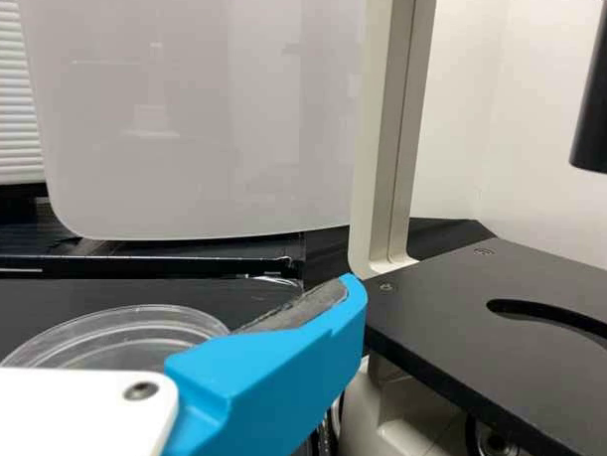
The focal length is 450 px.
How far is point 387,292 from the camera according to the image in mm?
270

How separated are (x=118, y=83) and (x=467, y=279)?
0.309 metres

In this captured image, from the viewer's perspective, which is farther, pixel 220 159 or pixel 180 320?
pixel 220 159

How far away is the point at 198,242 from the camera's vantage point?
454 millimetres

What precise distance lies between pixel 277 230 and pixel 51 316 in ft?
0.732

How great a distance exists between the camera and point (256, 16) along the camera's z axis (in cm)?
38.2

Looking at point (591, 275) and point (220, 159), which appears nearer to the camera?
point (591, 275)

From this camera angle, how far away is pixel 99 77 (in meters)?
0.364

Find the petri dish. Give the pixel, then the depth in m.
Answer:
(138, 335), 0.241 m

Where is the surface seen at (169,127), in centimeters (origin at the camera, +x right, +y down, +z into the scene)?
(-11.7, -8.8, 39.5)

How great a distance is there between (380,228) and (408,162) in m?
0.053

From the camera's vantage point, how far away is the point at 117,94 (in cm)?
37.3

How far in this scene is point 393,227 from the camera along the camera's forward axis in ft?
1.111

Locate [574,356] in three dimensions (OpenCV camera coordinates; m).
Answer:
(0.123, 0.058, 0.202)

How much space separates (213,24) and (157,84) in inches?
2.69

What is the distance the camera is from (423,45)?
11.73 inches

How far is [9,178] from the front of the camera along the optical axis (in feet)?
1.709
